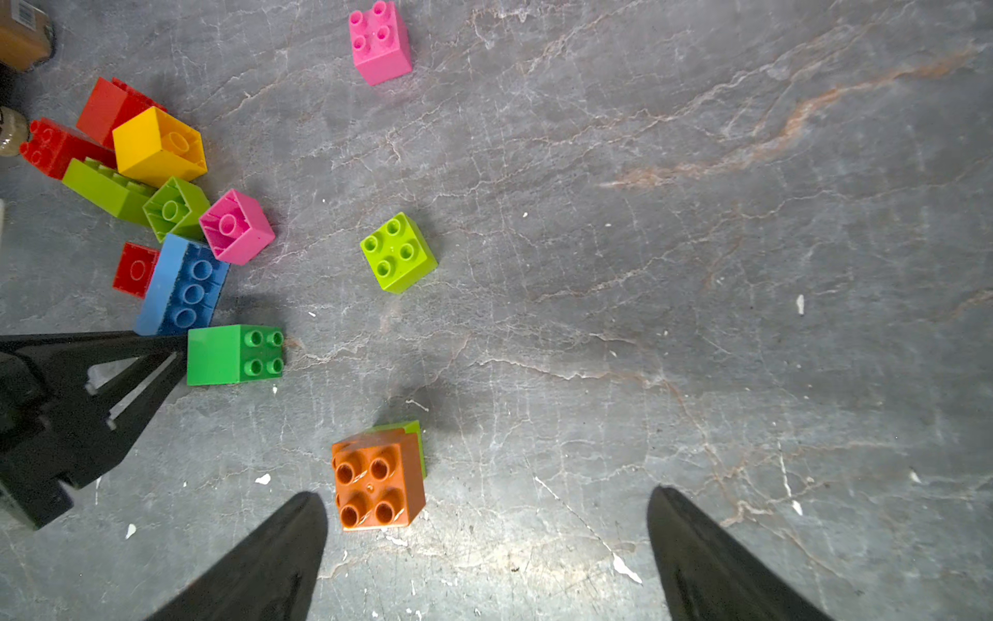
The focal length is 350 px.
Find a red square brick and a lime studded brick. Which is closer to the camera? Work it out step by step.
Red square brick: at (135, 269), depth ≈ 23.9 cm
Lime studded brick: at (399, 253), depth ≈ 19.9 cm
Comparison: 19.9 < 23.9
Closer to the camera: lime studded brick
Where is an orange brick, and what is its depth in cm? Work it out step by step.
Pixel: (376, 483)
Endpoints: (335, 482), (425, 473)
Span in pixels = √((425 − 335)² + (482 − 473)²) = 90 px
Actual span ≈ 3.8 cm
Distance from the camera = focal length × actual span / span in pixels = 350 × 3.8 / 90 = 14.8 cm
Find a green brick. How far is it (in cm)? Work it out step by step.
Pixel: (232, 355)
Endpoints: (233, 325), (237, 383)
Span in pixels = √((237 − 233)² + (383 − 325)²) = 58 px
Actual span ≈ 3.2 cm
Distance from the camera = focal length × actual span / span in pixels = 350 × 3.2 / 58 = 19.3 cm
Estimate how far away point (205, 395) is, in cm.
24.3
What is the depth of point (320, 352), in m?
0.23
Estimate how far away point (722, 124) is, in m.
0.18
